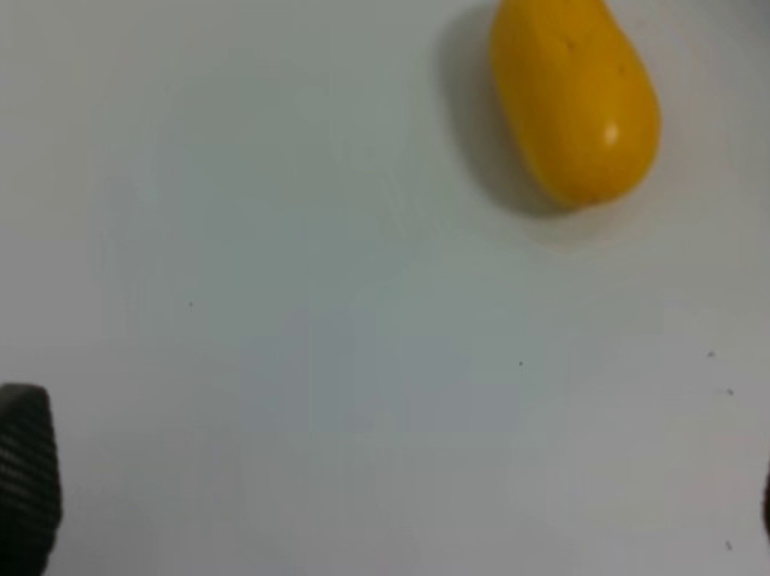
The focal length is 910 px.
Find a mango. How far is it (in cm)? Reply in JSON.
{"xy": [572, 84], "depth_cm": 35.9}
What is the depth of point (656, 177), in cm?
40.7
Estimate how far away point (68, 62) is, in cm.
42.5
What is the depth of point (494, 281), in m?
0.378
